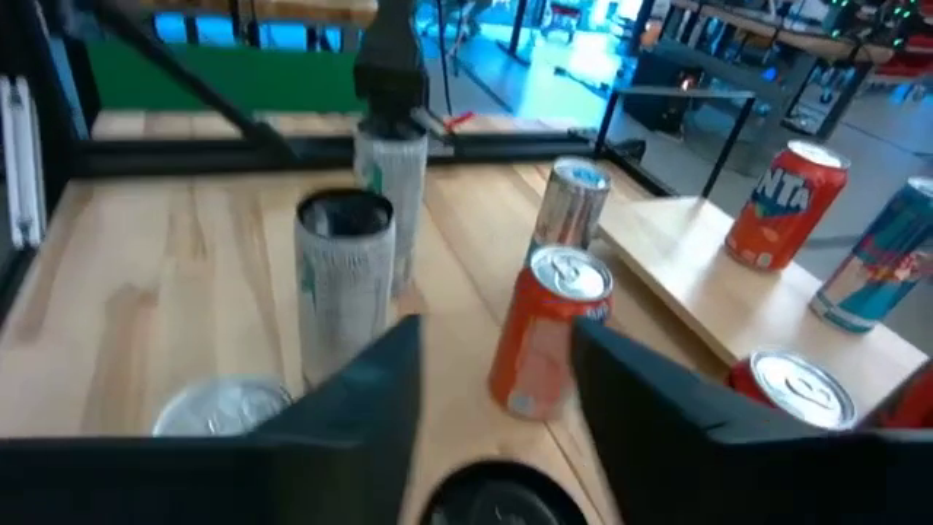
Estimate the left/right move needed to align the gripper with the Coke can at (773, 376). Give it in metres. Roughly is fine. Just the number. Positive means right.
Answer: 0.16
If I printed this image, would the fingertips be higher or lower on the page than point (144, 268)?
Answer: lower
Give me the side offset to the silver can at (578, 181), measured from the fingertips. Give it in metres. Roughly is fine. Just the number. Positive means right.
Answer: 0.08
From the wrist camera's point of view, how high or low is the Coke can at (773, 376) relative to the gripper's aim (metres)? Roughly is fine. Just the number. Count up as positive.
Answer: -0.10
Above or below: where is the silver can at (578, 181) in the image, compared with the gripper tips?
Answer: above
